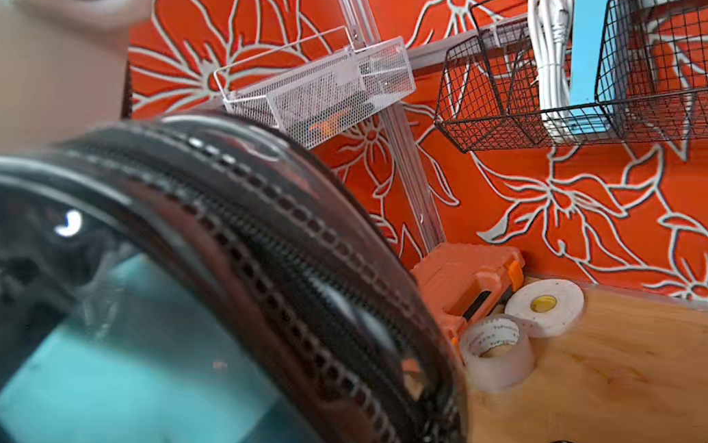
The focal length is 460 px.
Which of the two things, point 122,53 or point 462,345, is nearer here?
point 122,53

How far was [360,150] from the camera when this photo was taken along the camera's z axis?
2.898ft

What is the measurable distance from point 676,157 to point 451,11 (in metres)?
0.387

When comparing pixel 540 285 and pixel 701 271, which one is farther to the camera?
pixel 540 285

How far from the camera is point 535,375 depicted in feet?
1.918

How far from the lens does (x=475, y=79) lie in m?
0.701

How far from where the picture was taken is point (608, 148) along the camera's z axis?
593 millimetres

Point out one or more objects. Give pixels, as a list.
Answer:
- clear case [35,254]
- teal plug [134,402]

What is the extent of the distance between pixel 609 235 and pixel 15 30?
2.350ft

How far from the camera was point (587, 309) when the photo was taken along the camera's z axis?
646mm

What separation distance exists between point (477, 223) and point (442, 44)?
1.089ft

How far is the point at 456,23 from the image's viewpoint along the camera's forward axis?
27.18 inches

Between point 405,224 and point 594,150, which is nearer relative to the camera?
point 594,150

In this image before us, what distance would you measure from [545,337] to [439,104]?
0.409 meters

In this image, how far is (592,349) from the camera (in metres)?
0.577

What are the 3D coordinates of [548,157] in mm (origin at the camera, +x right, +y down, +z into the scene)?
(310, -95, 679)

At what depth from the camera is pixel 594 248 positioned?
688 millimetres

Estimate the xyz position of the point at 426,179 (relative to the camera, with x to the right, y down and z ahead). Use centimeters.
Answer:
(15.4, -8.1, 93.5)
